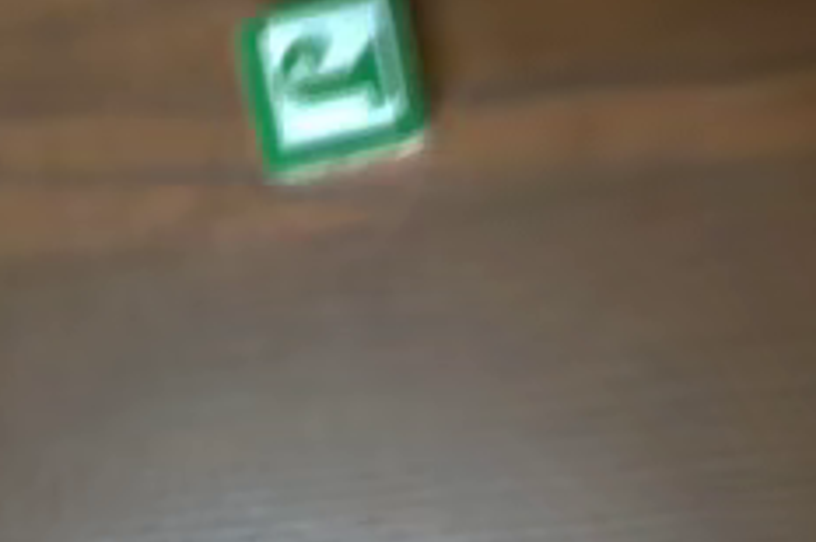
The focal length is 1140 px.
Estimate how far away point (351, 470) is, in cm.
25.1
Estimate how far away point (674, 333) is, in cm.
23.3
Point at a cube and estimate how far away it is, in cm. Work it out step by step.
Location: (330, 54)
Edges: (251, 100), (414, 59)
Span in pixels = √((414 − 251)² + (100 − 59)²) = 168 px
Real span ≈ 3.1 cm
Distance = focal length × real span ÷ span in pixels = 1140 × 3.1 ÷ 168 = 21.0 cm
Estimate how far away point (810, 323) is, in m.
0.227
